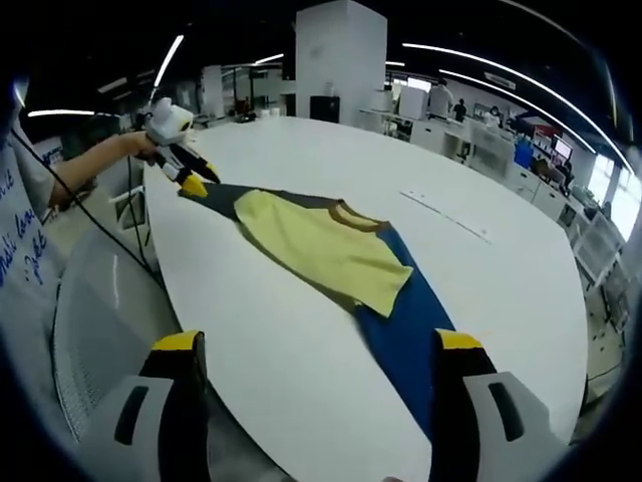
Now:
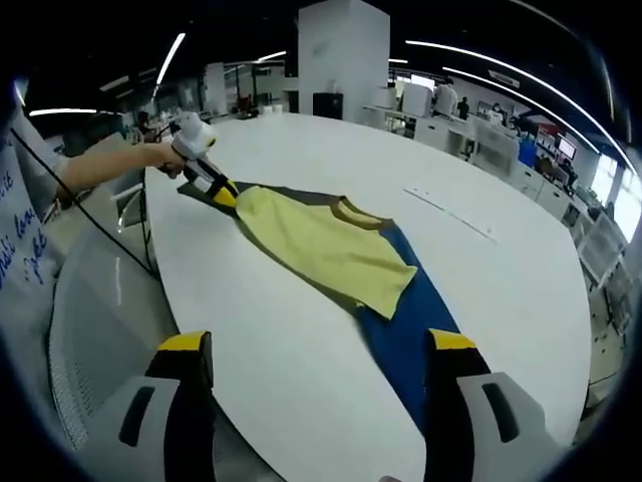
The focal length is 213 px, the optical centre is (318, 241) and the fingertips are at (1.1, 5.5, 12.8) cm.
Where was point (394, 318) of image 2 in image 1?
[391, 316]
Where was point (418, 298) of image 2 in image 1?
[415, 297]
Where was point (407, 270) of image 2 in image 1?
[403, 270]
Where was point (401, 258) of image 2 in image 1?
[397, 259]
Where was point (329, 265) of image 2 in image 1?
[328, 266]
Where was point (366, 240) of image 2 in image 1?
[364, 242]
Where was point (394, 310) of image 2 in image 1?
[391, 309]
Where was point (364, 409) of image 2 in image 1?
[365, 405]
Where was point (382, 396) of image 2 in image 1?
[382, 393]
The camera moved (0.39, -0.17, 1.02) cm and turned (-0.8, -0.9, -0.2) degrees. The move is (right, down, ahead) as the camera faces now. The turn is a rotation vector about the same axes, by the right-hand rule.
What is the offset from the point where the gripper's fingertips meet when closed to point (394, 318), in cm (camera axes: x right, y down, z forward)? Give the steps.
In image 1: (391, 316)
Lens distortion: small
Corrected for the turn = (391, 316) rotated by (0.8, 0.9, 0.2) degrees = (394, 313)
Parallax in y = 313 - 318 = -5 px, too small to triangulate
Depth by eye ≈ 25.0 cm
Right of the camera ≈ 9.8 cm
Down from the camera ≈ 9.9 cm
Offset = (right, down, depth) - fingertips = (9.8, 9.9, 25.0) - (1.1, 5.5, 12.8) = (8.7, 4.4, 12.2) cm
Between the fingers? no
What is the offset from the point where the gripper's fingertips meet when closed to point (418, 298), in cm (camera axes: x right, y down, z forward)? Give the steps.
In image 1: (415, 297)
Lens distortion: small
Corrected for the turn = (415, 297) rotated by (0.8, 0.9, 0.2) degrees = (419, 295)
Parallax in y = 295 - 298 = -3 px, too small to triangulate
Depth by eye ≈ 27.3 cm
Right of the camera ≈ 14.5 cm
Down from the camera ≈ 8.2 cm
Offset = (right, down, depth) - fingertips = (14.5, 8.2, 27.3) - (1.1, 5.5, 12.8) = (13.4, 2.7, 14.5) cm
Between the fingers? no
